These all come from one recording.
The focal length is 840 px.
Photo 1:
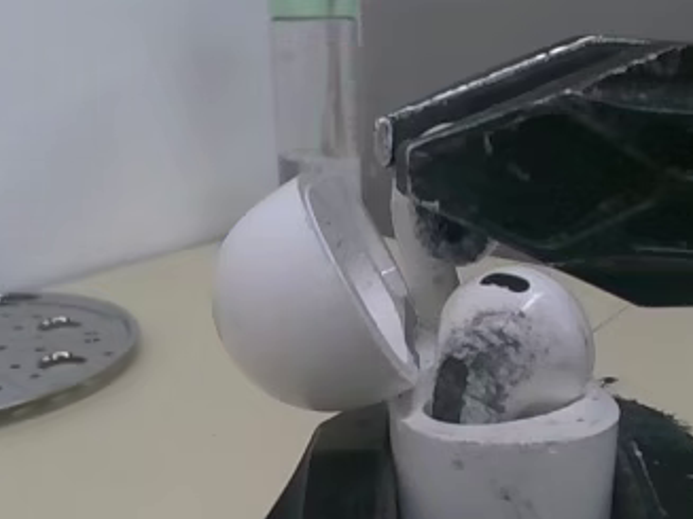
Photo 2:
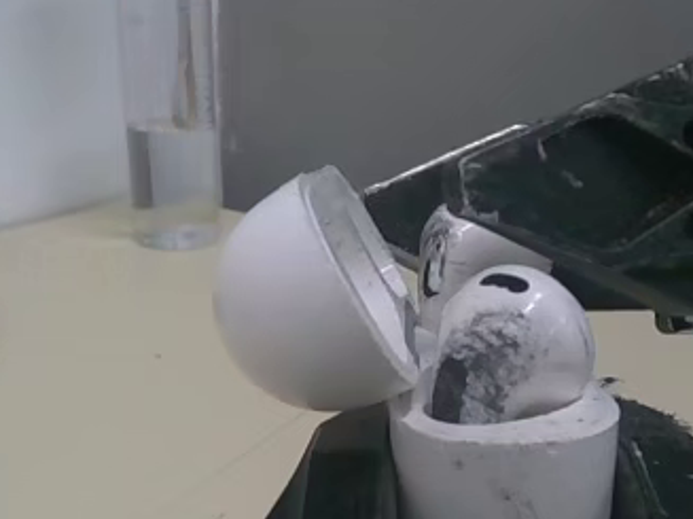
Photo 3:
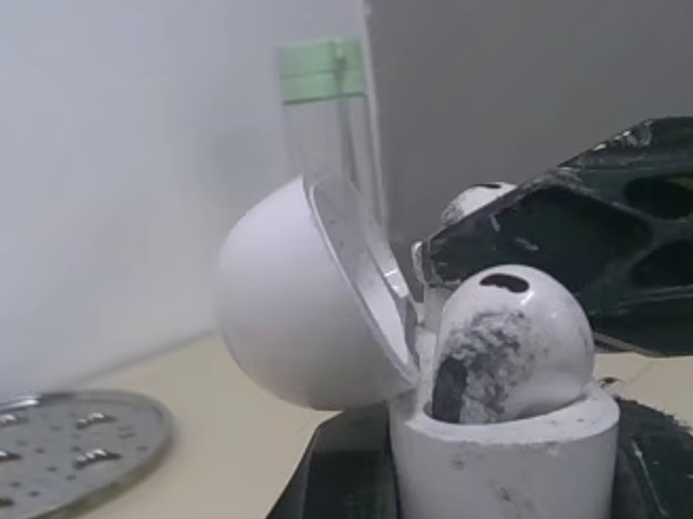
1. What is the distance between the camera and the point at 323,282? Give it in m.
0.072
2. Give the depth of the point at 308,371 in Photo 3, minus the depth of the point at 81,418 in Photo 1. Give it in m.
-0.413
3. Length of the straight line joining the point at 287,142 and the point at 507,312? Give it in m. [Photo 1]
0.687
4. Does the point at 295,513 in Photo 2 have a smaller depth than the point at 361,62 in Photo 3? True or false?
true
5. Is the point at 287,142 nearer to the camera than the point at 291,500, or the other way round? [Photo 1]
point at 291,500
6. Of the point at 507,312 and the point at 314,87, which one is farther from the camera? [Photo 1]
point at 314,87
